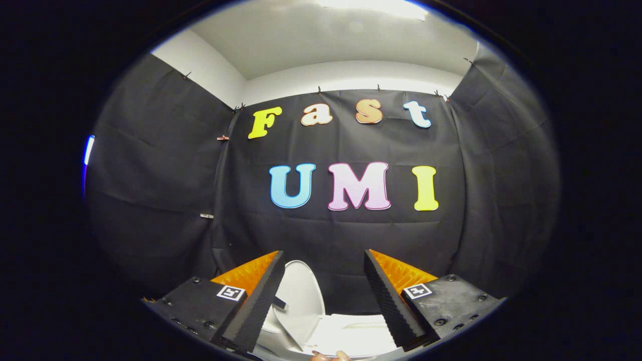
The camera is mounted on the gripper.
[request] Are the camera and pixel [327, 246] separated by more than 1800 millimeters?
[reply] no
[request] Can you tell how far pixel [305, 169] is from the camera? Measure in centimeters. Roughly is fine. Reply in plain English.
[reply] The depth of pixel [305, 169] is 97 centimeters.
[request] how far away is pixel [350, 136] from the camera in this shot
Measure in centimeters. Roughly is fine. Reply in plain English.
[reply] Pixel [350, 136] sits 100 centimeters from the camera.
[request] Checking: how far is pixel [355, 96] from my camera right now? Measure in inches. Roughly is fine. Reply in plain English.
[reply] The estimated depth of pixel [355, 96] from the camera is 44 inches.
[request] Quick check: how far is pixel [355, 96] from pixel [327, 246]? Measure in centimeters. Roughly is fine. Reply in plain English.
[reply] The actual distance between pixel [355, 96] and pixel [327, 246] is close to 126 centimeters.
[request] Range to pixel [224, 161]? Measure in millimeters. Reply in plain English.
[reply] In this image, the depth of pixel [224, 161] is roughly 1065 millimeters.
